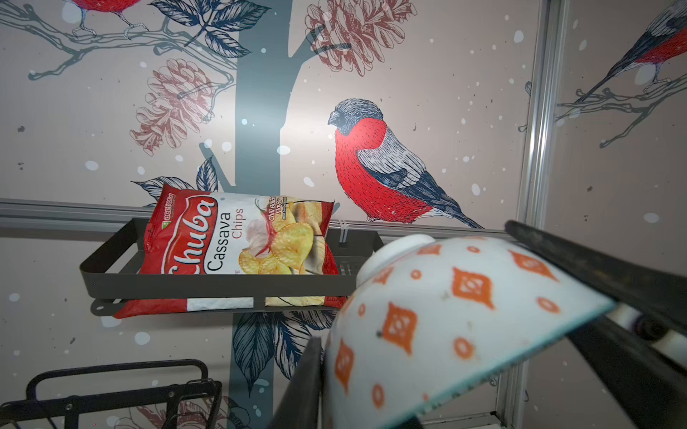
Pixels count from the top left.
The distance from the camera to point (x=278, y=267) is 33.8 centimeters.
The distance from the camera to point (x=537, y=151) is 56.6 centimeters.
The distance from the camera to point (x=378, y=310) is 7.2 centimeters.
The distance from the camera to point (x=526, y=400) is 57.9 centimeters.
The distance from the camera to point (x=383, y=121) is 52.0 centimeters.
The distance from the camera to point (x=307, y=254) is 36.1 centimeters.
